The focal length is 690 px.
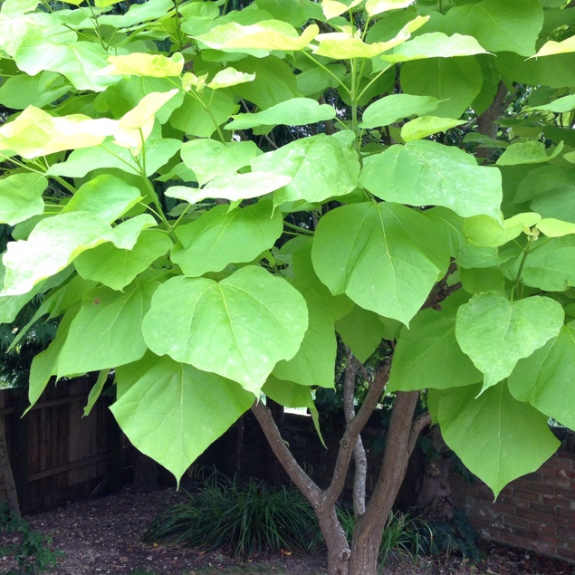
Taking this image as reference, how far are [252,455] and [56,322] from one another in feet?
12.8

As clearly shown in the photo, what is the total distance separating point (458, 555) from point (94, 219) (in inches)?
236

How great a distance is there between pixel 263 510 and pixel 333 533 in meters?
4.29

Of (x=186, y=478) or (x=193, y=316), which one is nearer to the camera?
(x=193, y=316)

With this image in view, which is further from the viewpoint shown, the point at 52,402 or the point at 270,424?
the point at 52,402

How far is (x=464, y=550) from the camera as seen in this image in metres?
5.99

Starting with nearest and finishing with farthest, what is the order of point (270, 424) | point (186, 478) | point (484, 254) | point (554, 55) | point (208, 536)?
point (484, 254) < point (554, 55) < point (270, 424) < point (208, 536) < point (186, 478)

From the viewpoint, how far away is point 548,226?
0.88m

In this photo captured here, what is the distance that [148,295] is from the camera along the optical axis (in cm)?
100

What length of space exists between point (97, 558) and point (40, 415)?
6.11ft

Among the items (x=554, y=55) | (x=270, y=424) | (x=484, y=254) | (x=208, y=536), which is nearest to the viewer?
(x=484, y=254)

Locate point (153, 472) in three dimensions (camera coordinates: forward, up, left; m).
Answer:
(8.02, -2.12, 1.54)

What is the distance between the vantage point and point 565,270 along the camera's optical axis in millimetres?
1021

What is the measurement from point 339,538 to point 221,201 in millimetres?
1086

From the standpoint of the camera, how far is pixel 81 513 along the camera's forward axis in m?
7.21

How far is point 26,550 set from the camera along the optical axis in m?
5.29

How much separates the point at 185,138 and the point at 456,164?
78 centimetres

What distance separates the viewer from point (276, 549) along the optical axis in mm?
6030

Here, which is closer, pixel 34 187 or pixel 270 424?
pixel 34 187

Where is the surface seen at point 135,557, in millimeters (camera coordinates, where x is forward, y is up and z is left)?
(5975, -2302, 1299)

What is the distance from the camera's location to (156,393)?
0.91 meters

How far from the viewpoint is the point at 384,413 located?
6.60m

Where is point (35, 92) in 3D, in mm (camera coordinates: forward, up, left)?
(1294, 367, 475)
